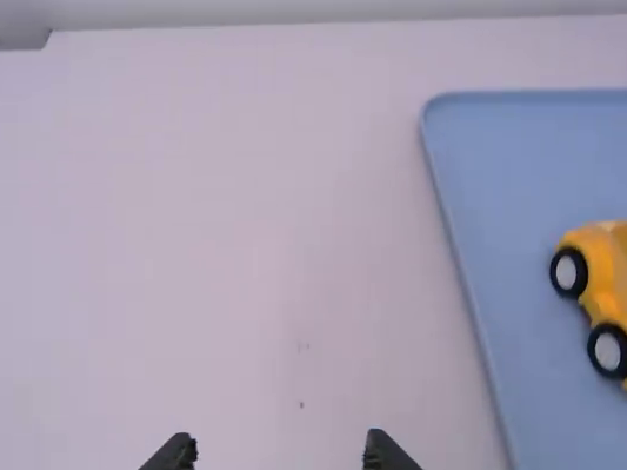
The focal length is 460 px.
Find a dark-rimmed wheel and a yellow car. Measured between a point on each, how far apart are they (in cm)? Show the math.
Dark-rimmed wheel: at (567, 264), depth ~ 25.5 cm
Yellow car: at (601, 264), depth ~ 23.7 cm
Difference in the image plane ~ 0.6 cm
Depth difference = 25.5 - 23.7 = 1.8 cm
Distance = sqrt(difference in the image plane**2 + depth difference**2) = sqrt(0.6**2 + 1.8**2) = 1.9 cm
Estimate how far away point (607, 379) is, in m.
0.23
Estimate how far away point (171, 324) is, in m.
0.26
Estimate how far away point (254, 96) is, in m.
0.38
